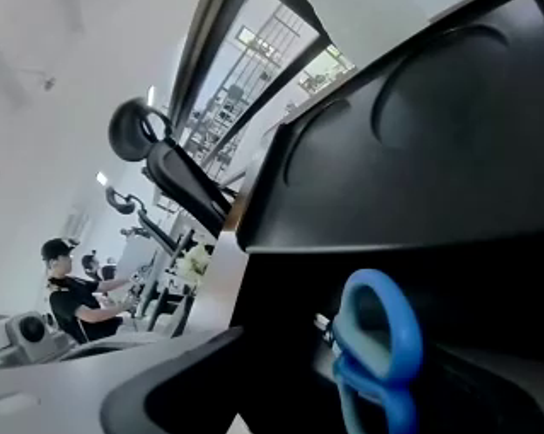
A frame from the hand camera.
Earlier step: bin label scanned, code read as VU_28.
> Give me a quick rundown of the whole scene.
The view is tilted, with blue-handled scissors in a dark space next to a black tray-like surface. Behind that is a bright office-like room with black chairs with headrests and large windows. A person in a black cap and dark shirt is off to the left.
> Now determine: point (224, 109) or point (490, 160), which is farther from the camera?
point (224, 109)
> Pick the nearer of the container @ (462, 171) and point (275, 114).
the container @ (462, 171)
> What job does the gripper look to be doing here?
Likely picking up or placing scissors
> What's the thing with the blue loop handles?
It's a pair of scissors.
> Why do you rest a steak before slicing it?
So it keeps more of its juices
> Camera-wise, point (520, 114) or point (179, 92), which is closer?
point (520, 114)
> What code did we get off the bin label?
VU_28
